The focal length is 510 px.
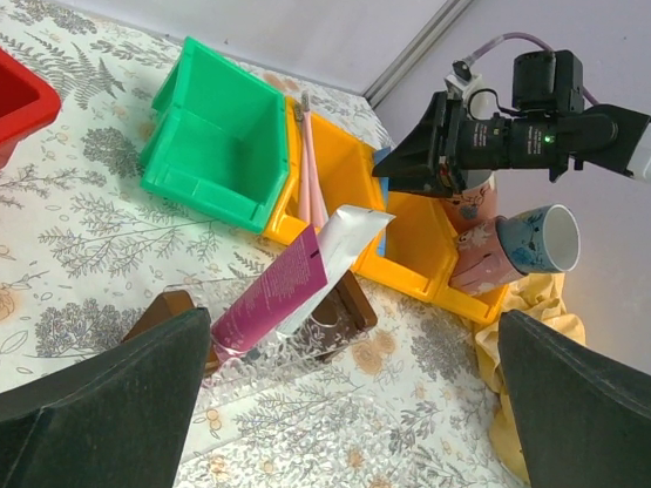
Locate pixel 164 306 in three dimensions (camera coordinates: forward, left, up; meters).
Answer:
(0.323, 0.100, -0.040)

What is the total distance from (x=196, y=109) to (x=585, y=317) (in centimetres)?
66.7

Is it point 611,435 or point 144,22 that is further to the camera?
point 144,22

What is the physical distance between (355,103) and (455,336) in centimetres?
48.2

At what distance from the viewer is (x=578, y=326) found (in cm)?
71.9

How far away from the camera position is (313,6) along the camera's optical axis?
2.515 feet

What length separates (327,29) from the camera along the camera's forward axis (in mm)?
821

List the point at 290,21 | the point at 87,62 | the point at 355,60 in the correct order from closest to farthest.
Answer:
the point at 87,62 → the point at 290,21 → the point at 355,60

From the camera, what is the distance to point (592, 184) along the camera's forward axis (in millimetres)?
778

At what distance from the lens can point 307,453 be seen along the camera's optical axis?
41.0 centimetres

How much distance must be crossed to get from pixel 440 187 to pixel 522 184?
335 millimetres

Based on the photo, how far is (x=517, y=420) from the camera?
0.13m

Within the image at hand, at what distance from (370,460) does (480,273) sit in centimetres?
27.8

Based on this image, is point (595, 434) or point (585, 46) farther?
point (585, 46)

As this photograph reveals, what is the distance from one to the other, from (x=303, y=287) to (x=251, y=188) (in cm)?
25.4

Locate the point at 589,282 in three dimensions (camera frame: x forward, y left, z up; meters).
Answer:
(0.787, -0.430, -0.062)

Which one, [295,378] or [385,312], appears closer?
[295,378]

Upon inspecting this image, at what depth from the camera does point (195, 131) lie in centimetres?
57.1

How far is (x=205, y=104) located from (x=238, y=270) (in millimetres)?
211

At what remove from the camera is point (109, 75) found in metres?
0.55

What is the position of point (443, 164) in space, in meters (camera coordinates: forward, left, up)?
(0.550, -0.131, 0.087)

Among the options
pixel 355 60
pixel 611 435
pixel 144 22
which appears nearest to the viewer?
pixel 611 435

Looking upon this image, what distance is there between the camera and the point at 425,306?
0.66m
